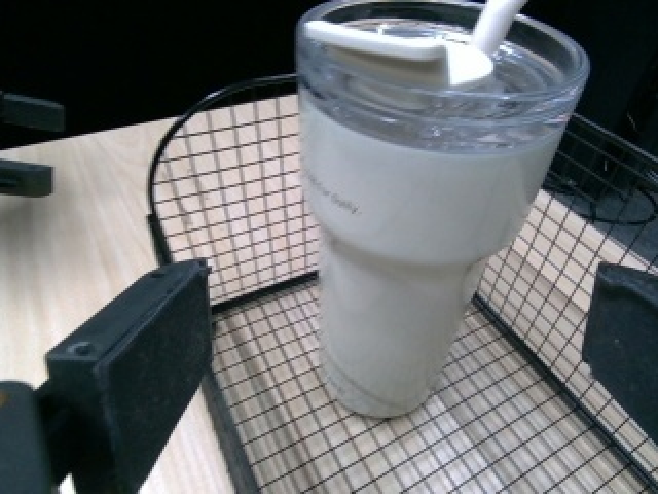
[request] Find which of the point at (646,453) and the point at (179,215) lies farther from the camera. Format: JSON
[reply] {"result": "point at (179,215)"}
[request] Are the camera and the point at (340,217) separated by more than 0.36 m? Format: JSON
[reply] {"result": false}
[request] Are the camera and the point at (116,231) separated by more than 0.6 m? Format: JSON
[reply] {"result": false}
[request] How far is the point at (3,328) from where the picture was taken, in m? Format: JSON
[reply] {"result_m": 0.316}
[request] Need to know the nearer one: the point at (181,190) or the point at (430,363). Format: JSON
[reply] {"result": "point at (430,363)"}
